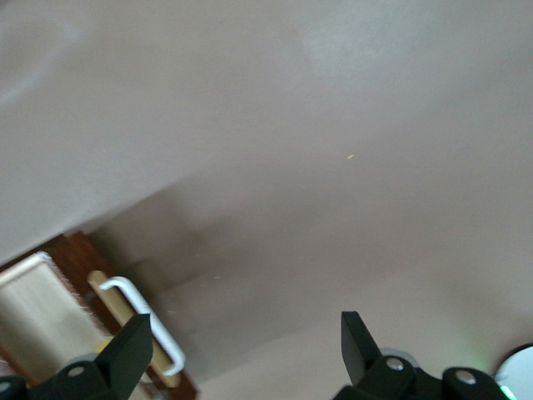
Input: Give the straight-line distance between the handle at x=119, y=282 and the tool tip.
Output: 33.5cm
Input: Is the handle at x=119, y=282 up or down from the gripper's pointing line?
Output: down
